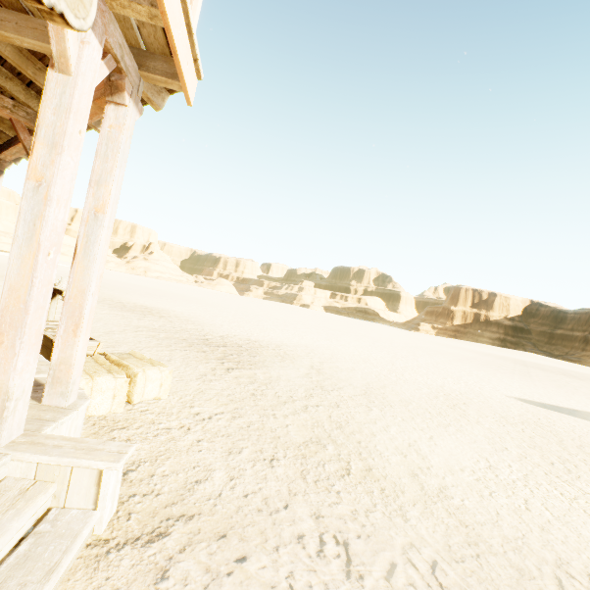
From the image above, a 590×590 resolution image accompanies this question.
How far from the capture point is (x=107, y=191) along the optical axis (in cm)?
250

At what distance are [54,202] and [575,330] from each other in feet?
328

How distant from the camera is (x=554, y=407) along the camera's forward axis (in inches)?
391

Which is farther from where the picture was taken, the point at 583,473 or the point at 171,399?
the point at 583,473

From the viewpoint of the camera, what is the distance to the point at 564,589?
2.22 metres

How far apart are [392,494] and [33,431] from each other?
2986 mm

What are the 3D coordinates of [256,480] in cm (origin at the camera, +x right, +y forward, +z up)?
(-34, 274, -164)

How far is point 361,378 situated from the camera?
822 cm

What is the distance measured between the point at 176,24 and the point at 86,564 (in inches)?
129

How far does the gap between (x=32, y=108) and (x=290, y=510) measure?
5.12m

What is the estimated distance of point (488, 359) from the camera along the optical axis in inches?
1176

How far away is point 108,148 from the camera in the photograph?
2.50 m

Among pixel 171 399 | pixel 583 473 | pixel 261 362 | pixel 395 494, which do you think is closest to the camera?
pixel 395 494

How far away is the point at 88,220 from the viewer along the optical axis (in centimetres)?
247

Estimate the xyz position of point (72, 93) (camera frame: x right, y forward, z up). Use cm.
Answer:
(-132, 184, 119)

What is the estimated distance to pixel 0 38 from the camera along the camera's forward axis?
8.15 ft

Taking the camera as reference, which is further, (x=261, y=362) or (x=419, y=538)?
(x=261, y=362)

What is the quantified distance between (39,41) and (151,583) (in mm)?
3815

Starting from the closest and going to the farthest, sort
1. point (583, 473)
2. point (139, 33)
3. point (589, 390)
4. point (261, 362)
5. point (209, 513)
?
point (209, 513), point (139, 33), point (583, 473), point (261, 362), point (589, 390)

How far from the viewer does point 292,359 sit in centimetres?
904

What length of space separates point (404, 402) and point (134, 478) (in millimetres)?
5591

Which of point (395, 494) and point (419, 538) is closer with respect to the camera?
point (419, 538)

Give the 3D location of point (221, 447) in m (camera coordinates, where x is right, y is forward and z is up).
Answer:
(-0.76, 3.18, -1.57)
